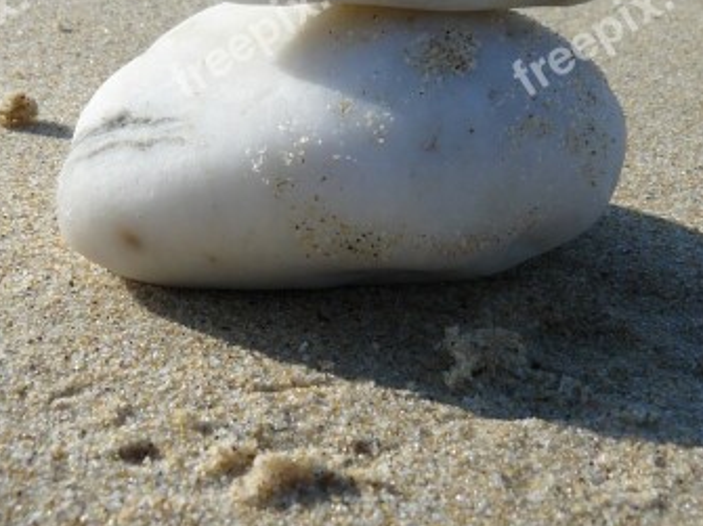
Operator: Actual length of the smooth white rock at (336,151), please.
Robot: Roughly 10.5 centimetres.
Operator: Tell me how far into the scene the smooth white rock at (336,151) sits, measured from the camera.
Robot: It's about 38.7 centimetres away.
